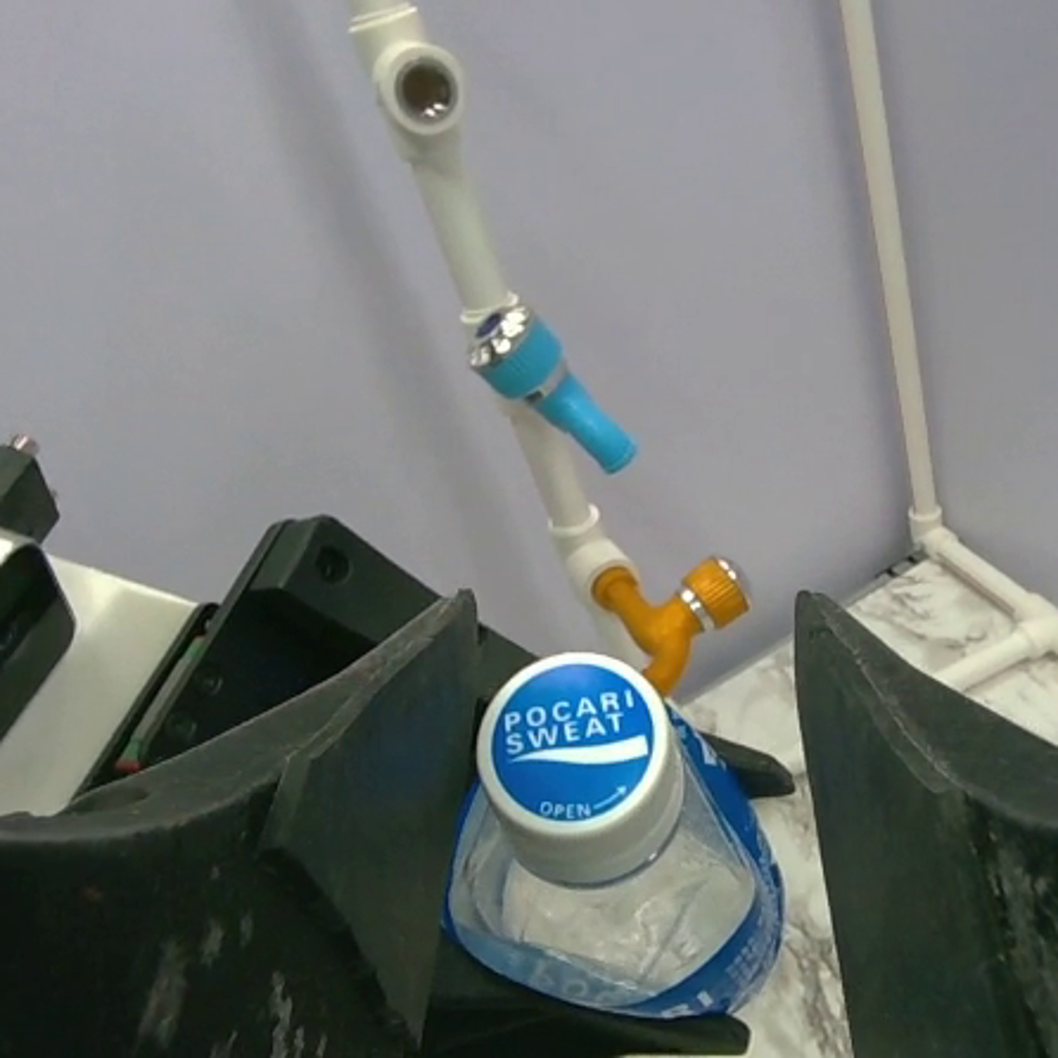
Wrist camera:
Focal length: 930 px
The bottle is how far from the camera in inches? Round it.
6
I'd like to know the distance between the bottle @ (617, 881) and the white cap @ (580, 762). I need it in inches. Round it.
1
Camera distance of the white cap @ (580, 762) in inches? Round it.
5
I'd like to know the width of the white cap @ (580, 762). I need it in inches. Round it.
1
